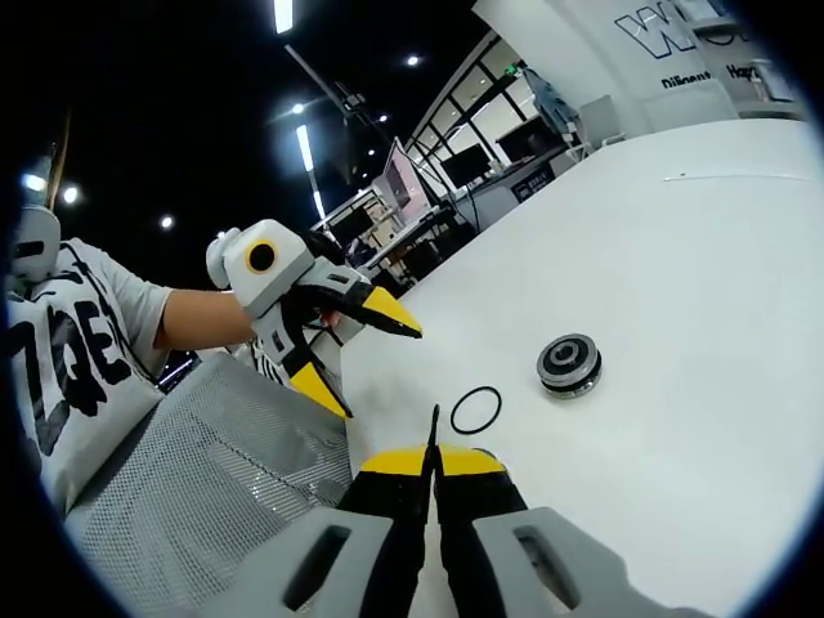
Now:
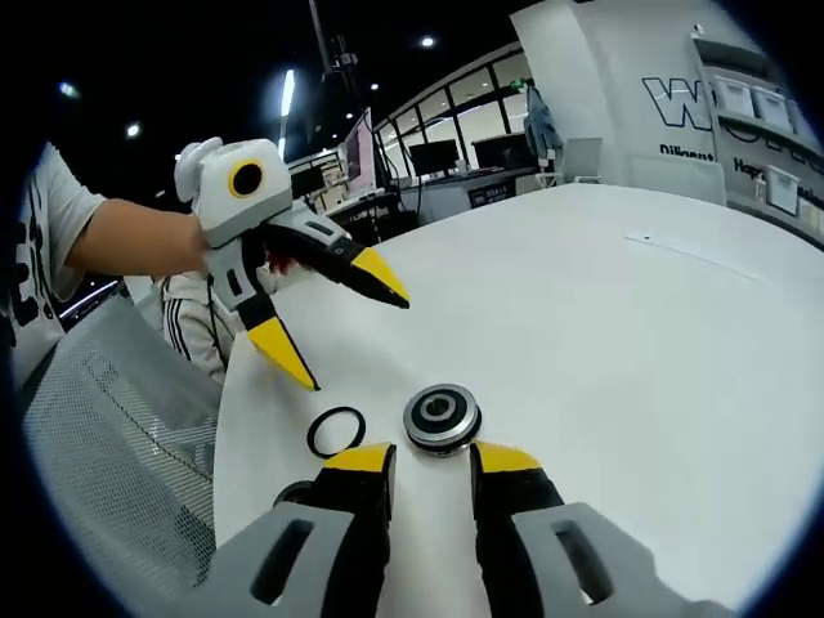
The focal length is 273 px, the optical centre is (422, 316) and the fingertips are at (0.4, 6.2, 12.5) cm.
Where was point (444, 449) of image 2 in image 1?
[574, 388]
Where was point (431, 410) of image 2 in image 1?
[559, 356]
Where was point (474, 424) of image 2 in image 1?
[595, 362]
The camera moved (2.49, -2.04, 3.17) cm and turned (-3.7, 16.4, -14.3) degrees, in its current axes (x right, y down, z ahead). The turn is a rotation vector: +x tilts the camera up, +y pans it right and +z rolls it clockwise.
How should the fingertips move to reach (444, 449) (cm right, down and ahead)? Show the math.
Same point in image 1: (574, 388)
Lens distortion: large, but it mostly cancels out here
Corrected for the turn = (574, 388) rotated by (3.7, -16.4, 14.3) degrees = (466, 386)
Parallax in y = 386 - 449 = -63 px
Pixels from centre = 386 - 316 = 70 px
Depth = (focal length * move down - pixels from centre * move ahead) / parallax = (273 * (-2.04) - 70 * 3.17) / (-63) = (-556.92 - 221.9) / (-63) = -778.82 / (-63) = 12.4 cm
Right of the camera: about 1.1 cm
Down from the camera: about 6.6 cm
Offset = (right, down, depth) - fingertips = (1.1, 6.6, 12.4) - (0.4, 6.2, 12.5) = (0.7, 0.4, -0.1) cm
Would closing now pinch that exact spot? yes
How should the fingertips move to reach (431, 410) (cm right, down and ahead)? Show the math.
Same point in image 1: (559, 356)
Lens distortion: too large to triangulate
Depth by eye: about 14.5 cm
Right of the camera: about 0.5 cm
Down from the camera: about 5.2 cm
Offset = (right, down, depth) - fingertips = (0.5, 5.2, 14.5) - (0.4, 6.2, 12.5) = (0.1, -1.0, 2.0) cm
Would closing now pinch that exact spot? no
